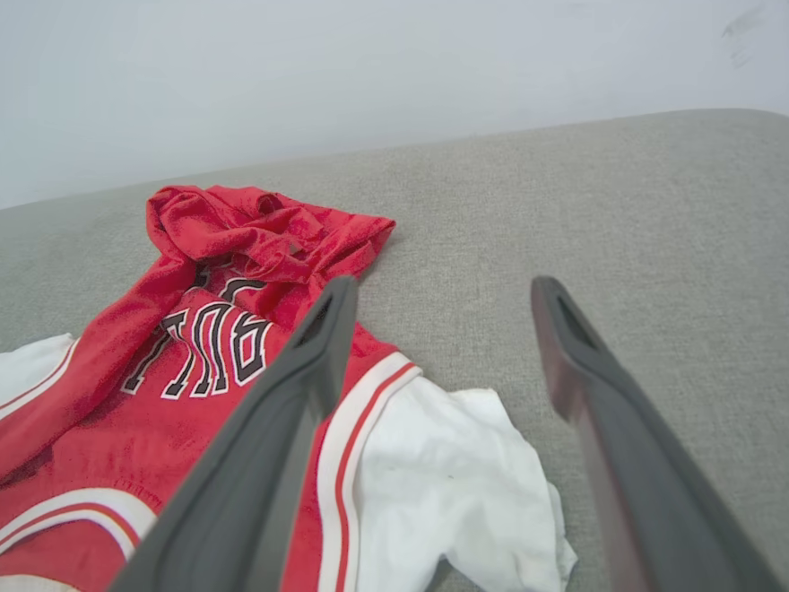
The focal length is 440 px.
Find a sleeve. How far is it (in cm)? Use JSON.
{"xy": [457, 496], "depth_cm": 18.5}
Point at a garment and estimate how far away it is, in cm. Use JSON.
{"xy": [27, 474], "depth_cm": 23.8}
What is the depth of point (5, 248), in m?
0.447
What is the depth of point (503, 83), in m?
0.597
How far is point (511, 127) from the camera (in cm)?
63.8
